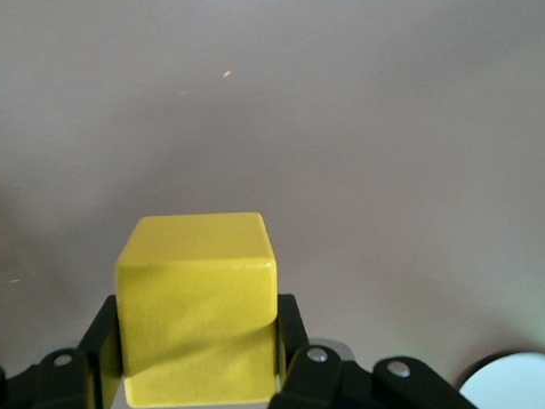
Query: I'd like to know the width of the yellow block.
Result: ~4.8 cm
